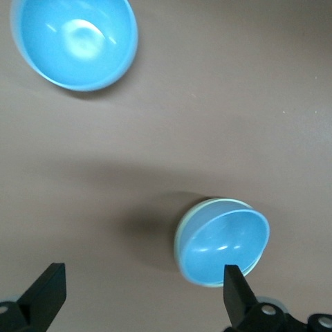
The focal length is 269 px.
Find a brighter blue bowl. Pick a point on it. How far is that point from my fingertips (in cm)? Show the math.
Where the fingertips would meet: at (145, 270), depth ≈ 16.4 cm
Brighter blue bowl: at (74, 42), depth ≈ 34.7 cm
Forward = object depth - fingertip depth = 34.7 - 16.4 = 18.3 cm
Right of the fingertips ≈ -10.5 cm
Down from the fingertips ≈ -22.7 cm
Distance = √(forward² + right² + down²) = √(18.3² + (-10.5)² + (-22.7)²) = 31.0 cm
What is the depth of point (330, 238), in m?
0.474
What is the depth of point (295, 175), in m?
0.441
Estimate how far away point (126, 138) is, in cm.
38.7
